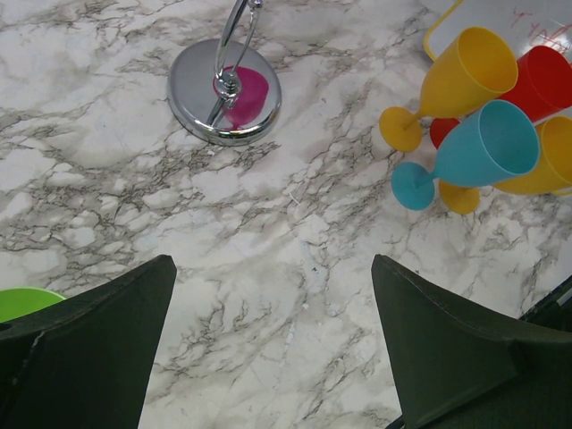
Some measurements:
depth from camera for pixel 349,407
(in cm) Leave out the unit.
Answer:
41.7
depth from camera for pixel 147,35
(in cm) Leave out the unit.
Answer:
45.0
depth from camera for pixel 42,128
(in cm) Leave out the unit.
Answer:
38.7
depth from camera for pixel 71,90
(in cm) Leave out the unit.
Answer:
40.6
